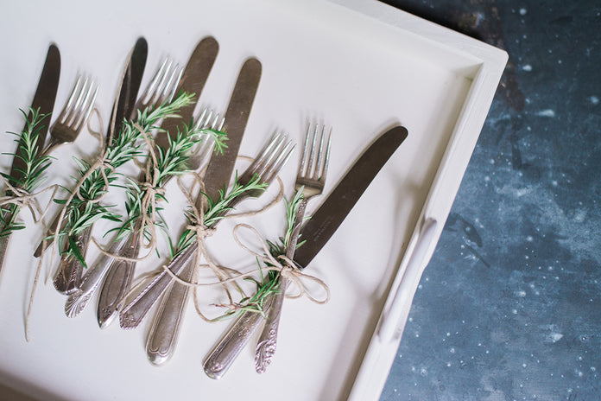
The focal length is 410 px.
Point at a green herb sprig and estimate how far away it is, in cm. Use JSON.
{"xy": [109, 174], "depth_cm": 30.3}
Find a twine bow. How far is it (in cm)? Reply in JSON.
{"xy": [283, 267], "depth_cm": 29.1}
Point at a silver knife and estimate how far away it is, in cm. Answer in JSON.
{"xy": [213, 183], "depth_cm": 30.4}
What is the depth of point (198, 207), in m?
0.30
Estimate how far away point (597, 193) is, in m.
0.34
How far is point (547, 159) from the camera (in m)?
0.34
